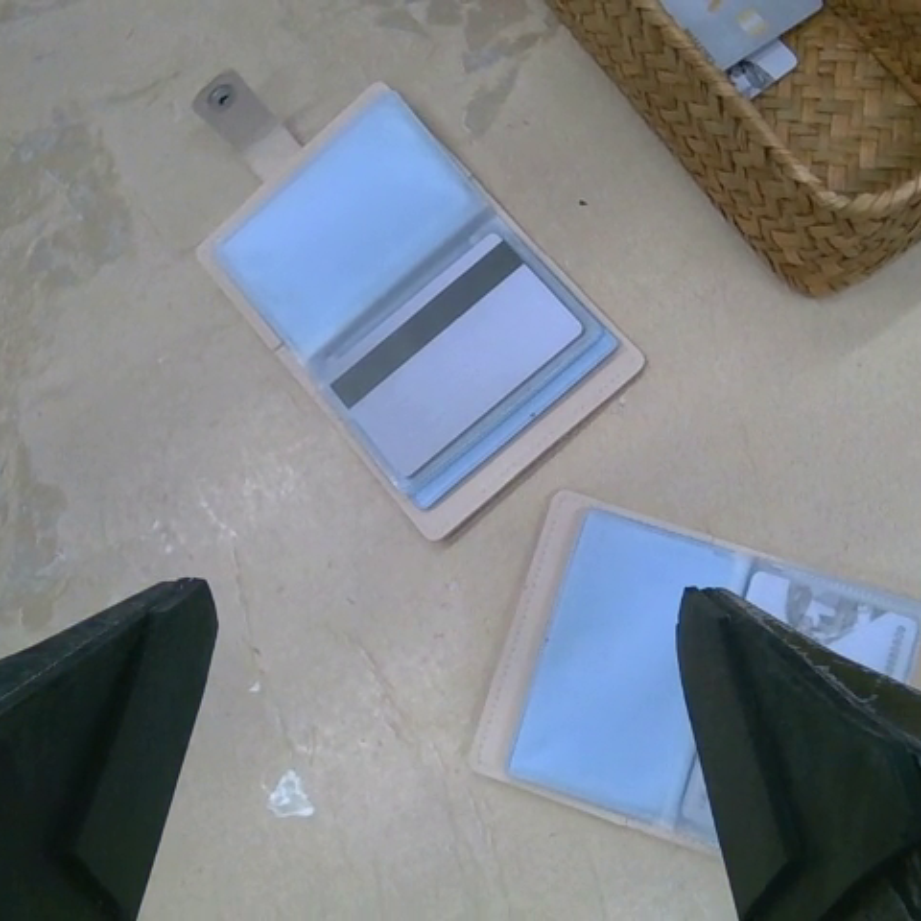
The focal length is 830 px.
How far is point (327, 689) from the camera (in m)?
0.308
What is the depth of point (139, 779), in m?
0.116
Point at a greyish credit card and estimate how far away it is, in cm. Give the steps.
Location: (482, 330)
Endpoints: (360, 428), (540, 278)
Size in the image = √((540 - 360)² + (428 - 278)²) = 234 px
Physical size ≈ 8.7 cm
Depth = focal length × physical size / size in the image = 830 × 8.7 / 234 = 30.9 cm
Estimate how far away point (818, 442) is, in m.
0.297
